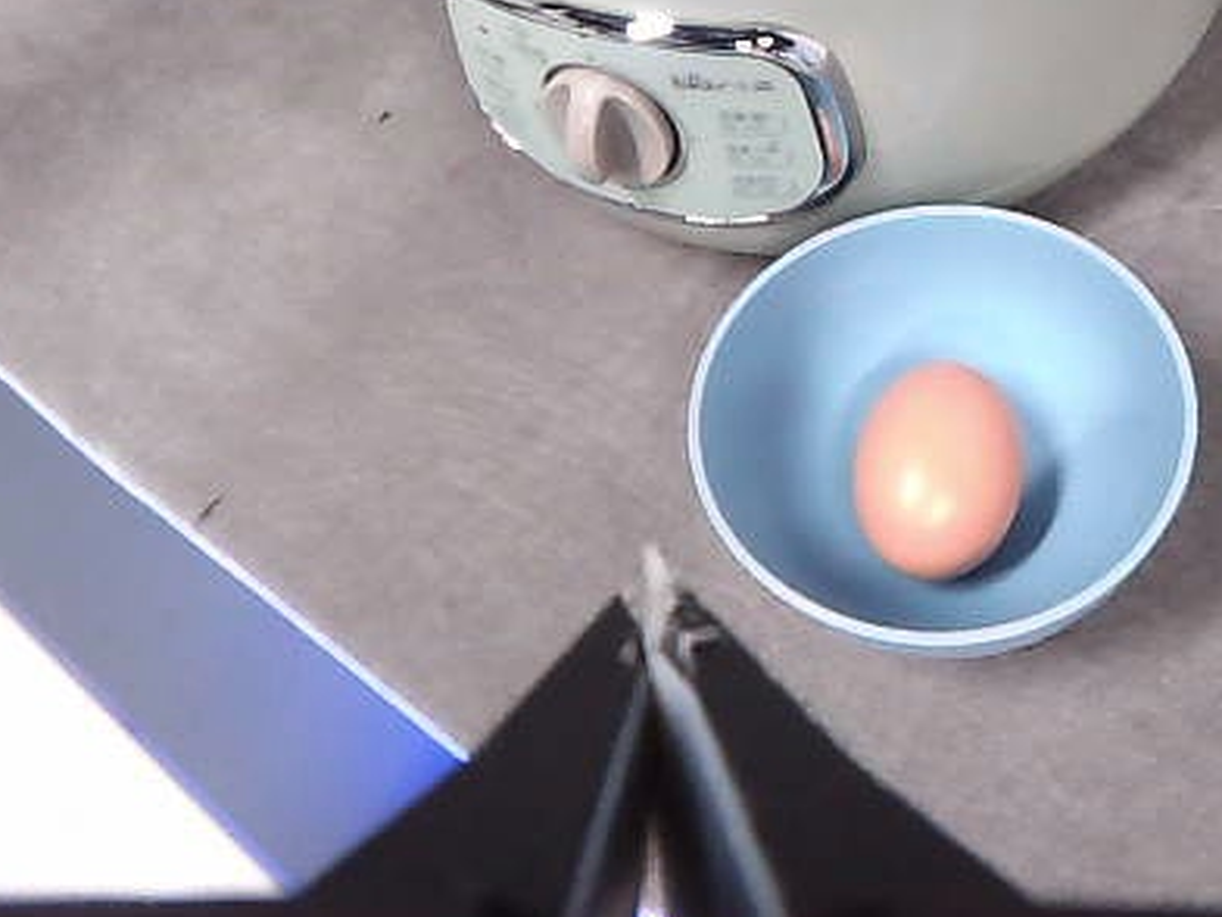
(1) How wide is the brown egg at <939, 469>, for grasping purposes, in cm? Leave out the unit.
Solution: 4.3
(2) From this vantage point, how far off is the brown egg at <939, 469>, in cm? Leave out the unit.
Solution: 35.1
